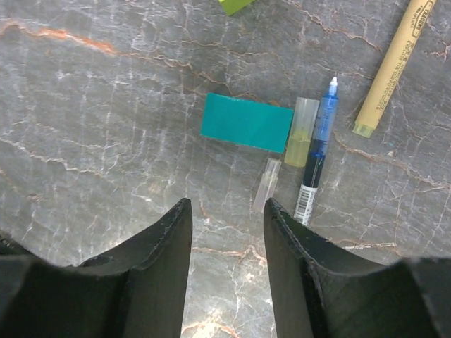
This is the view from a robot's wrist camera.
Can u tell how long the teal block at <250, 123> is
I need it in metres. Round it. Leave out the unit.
0.05
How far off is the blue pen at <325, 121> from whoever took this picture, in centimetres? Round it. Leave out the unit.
17
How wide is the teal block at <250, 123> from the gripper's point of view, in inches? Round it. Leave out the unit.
1
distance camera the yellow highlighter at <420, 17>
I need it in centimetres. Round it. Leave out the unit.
15
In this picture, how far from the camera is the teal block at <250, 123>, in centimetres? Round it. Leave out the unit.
17
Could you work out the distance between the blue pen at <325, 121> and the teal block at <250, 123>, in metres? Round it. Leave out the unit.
0.04
